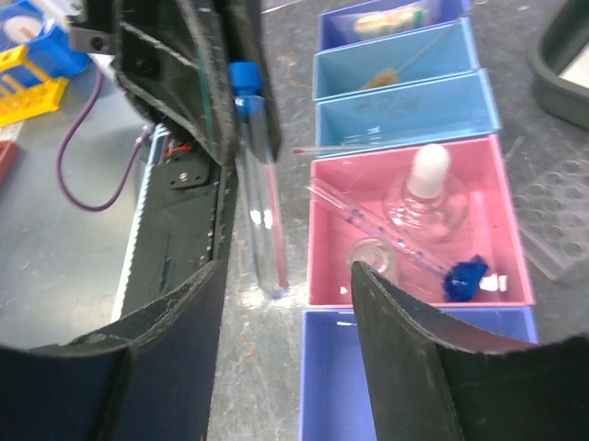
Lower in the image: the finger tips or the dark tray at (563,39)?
the finger tips

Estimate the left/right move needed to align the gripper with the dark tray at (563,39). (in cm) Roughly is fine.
right: 29

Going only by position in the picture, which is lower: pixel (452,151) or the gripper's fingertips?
the gripper's fingertips

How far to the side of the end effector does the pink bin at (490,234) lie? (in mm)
right: 191

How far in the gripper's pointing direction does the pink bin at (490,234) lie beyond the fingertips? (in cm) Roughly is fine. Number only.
13

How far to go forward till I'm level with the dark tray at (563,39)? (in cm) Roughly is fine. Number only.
31

